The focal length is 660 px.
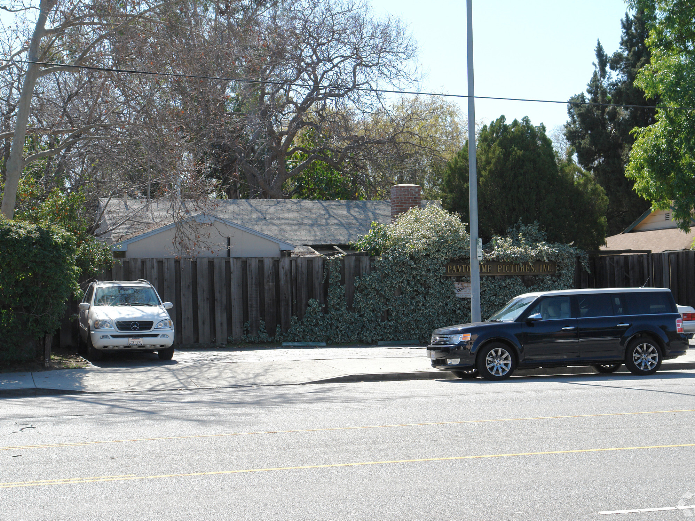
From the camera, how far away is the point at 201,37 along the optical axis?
1636 cm

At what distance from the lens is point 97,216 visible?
22.1 meters

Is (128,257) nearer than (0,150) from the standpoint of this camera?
Yes

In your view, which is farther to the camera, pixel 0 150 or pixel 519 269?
pixel 0 150

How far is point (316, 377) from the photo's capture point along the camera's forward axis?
12.7 m

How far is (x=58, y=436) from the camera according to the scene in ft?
24.6

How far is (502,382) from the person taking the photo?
12.1 metres

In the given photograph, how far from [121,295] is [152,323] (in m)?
1.46

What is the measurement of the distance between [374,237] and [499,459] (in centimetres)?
1291

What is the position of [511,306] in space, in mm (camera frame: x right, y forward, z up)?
(3310, 13318, -940)

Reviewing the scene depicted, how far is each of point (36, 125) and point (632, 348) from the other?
18.3 m

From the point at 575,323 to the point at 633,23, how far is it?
32.2 m

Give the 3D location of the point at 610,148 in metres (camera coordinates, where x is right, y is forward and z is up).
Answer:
(15.19, 37.98, 6.46)

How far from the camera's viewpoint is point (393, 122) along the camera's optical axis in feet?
109

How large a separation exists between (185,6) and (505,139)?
416 inches

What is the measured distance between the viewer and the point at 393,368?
13550 millimetres

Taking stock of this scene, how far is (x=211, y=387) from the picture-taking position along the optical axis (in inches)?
465

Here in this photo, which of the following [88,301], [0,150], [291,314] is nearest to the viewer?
[88,301]

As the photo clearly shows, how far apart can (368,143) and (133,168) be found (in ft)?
56.7

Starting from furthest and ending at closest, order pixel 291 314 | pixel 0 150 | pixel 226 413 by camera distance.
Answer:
pixel 0 150
pixel 291 314
pixel 226 413

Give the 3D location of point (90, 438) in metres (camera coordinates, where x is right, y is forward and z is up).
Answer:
(-2.87, 7.38, -1.99)

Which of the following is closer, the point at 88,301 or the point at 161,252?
the point at 88,301

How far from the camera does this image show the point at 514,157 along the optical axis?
2071cm
